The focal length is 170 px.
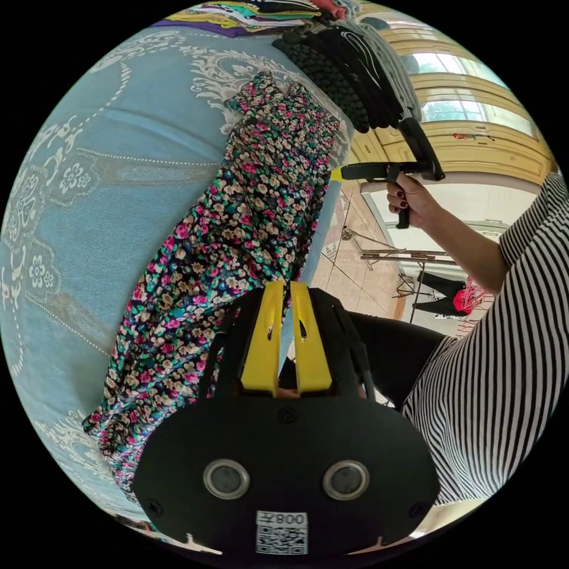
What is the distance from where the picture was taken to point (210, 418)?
0.044 metres

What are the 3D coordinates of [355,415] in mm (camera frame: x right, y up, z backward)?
(24, -44, -45)

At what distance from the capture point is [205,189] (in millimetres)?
144

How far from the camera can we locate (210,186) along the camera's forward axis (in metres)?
0.145

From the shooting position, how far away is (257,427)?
0.043 metres

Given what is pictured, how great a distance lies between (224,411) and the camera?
0.047 meters

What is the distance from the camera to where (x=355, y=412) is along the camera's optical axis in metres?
0.046

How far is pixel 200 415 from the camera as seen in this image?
1.73 inches

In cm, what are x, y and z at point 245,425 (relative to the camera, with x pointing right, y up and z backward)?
(-1.4, -4.5, -4.3)

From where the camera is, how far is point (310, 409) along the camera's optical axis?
48mm

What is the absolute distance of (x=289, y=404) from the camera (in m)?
0.050
